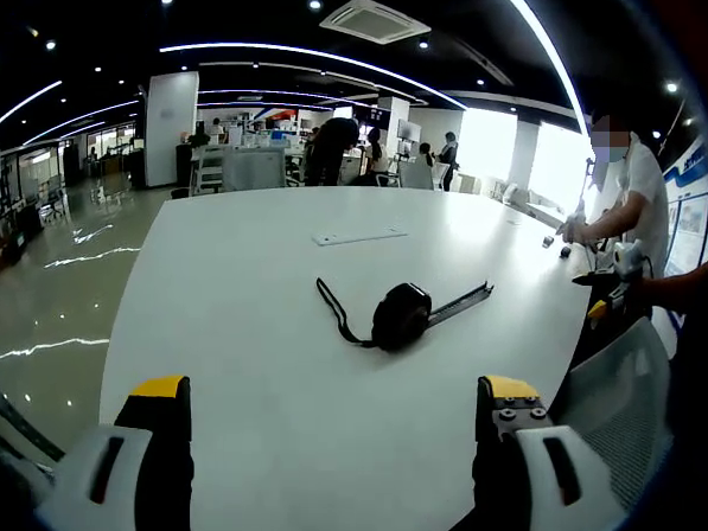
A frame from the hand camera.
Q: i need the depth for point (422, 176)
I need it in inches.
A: 71.2 in
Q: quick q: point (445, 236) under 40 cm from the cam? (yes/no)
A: no
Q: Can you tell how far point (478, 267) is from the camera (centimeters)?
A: 62.3 cm
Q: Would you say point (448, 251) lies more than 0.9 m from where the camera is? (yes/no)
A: no
